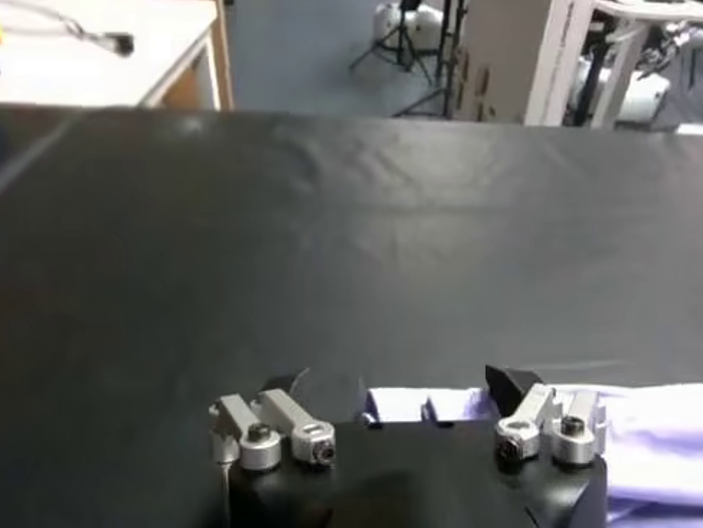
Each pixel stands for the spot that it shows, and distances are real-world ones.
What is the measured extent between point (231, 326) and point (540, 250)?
0.796ft

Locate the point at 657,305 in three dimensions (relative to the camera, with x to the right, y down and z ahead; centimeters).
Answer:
(22.1, 2.9, 32.5)

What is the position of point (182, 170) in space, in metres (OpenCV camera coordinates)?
(-0.154, -0.085, 0.443)

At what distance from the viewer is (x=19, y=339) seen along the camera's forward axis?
28.8cm

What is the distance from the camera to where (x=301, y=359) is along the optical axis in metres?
0.281

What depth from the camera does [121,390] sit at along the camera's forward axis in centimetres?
26.2

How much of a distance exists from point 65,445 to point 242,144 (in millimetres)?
327

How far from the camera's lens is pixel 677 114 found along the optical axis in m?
2.767

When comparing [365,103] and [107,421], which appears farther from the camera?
[365,103]

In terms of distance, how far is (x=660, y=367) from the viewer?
281 millimetres

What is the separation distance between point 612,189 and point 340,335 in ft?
1.070

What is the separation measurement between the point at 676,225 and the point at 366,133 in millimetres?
317

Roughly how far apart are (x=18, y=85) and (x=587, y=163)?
669mm

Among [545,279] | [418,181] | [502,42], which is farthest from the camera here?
[502,42]

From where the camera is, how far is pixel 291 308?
12.33 inches

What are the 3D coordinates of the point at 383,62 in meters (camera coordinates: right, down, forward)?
(0.233, -1.407, 3.306)

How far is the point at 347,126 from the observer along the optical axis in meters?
0.530

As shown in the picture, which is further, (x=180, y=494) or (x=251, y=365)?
(x=251, y=365)

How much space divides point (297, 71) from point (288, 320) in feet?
10.109

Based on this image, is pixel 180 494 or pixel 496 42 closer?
pixel 180 494

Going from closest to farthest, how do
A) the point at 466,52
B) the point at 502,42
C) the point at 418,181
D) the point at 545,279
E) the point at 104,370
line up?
1. the point at 104,370
2. the point at 545,279
3. the point at 418,181
4. the point at 502,42
5. the point at 466,52

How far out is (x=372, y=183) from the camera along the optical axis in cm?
43.8

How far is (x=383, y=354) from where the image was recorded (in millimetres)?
286
